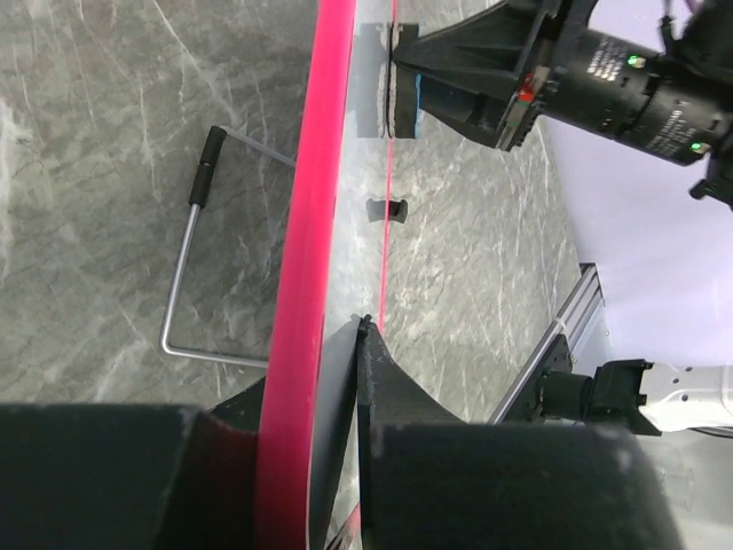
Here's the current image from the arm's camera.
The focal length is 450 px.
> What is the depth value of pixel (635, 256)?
74.6 centimeters
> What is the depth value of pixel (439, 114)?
30.7 centimeters
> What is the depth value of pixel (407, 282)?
43.6 centimeters
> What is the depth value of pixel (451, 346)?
48.8 centimeters
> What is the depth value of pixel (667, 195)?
67.0 centimeters
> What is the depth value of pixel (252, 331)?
31.7 centimeters
